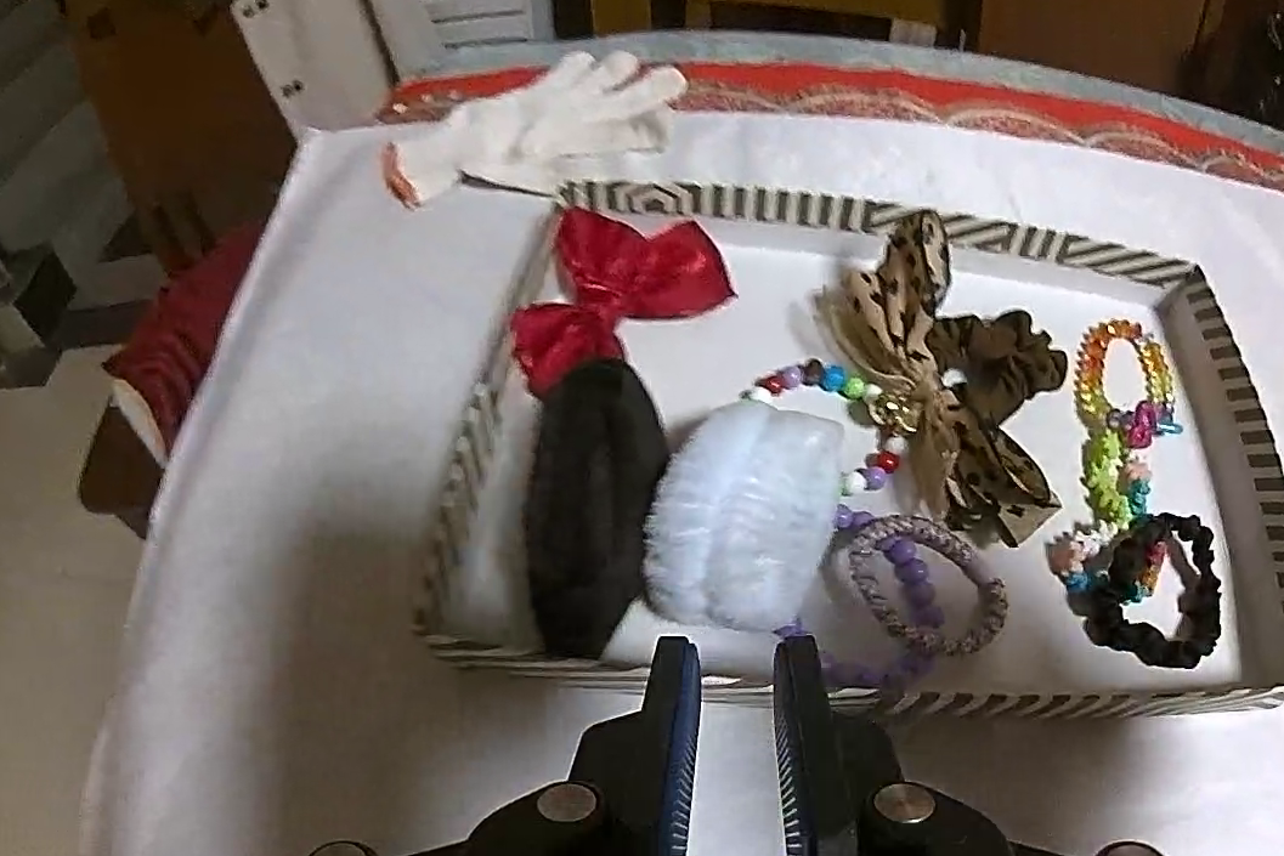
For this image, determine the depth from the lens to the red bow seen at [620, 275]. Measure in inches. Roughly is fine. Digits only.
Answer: 13
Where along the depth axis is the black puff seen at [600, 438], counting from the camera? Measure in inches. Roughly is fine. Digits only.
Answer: 10
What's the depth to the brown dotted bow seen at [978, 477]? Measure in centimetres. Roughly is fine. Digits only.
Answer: 27
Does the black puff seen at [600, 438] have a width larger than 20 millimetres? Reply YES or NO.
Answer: YES
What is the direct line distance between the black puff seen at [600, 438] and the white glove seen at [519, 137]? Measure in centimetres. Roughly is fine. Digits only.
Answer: 25
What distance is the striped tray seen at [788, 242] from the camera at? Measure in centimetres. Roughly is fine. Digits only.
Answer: 35
